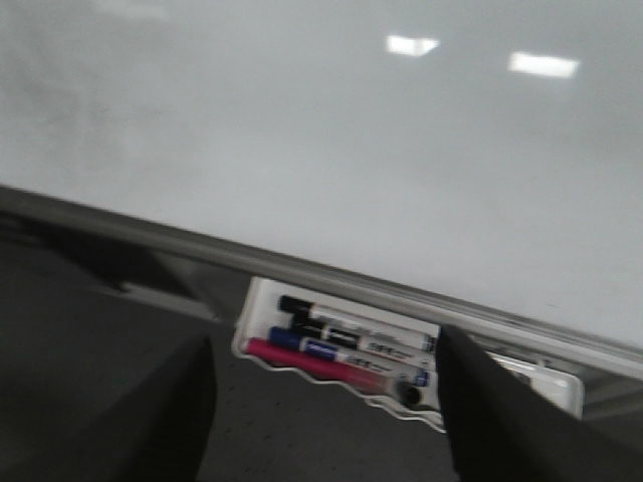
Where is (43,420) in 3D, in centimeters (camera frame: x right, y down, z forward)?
(-62.1, 41.9, 109.4)

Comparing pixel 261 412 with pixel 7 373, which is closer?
pixel 261 412

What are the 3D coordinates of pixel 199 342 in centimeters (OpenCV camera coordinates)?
(-2.7, 2.4, 10.4)

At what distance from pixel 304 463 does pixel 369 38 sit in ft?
3.18

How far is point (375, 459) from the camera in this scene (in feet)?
3.33

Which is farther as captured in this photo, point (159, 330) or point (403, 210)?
point (159, 330)

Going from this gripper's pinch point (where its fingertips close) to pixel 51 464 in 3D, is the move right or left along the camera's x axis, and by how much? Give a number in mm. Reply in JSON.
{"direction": "left", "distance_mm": 37}

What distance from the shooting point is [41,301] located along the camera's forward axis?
1.21m

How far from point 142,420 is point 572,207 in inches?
9.20

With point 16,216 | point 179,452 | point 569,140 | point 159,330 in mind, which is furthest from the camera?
point 159,330

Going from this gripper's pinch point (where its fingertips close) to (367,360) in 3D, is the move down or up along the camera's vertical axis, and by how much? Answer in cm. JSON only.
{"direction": "down", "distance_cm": 8.1}

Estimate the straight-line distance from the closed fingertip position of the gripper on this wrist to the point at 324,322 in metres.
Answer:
0.33

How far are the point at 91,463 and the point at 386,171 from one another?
0.22 metres

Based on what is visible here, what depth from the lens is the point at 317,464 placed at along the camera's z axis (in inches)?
39.95

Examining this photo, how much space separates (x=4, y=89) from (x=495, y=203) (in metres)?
0.30

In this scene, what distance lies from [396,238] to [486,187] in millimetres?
56

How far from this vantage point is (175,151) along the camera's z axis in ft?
0.95

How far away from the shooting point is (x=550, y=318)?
10.91 inches

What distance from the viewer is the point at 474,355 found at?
0.10 metres

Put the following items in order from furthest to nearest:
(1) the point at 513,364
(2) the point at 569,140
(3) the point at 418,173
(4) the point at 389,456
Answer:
(4) the point at 389,456, (1) the point at 513,364, (3) the point at 418,173, (2) the point at 569,140

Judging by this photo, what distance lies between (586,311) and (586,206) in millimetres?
62

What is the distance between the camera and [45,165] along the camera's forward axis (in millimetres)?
319

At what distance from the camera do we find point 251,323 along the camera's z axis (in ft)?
1.45

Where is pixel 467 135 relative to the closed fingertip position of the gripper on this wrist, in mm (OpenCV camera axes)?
(70, -79, 129)

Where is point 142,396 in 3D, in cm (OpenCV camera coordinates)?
(-3.1, 2.8, 8.4)

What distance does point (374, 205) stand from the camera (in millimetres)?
274
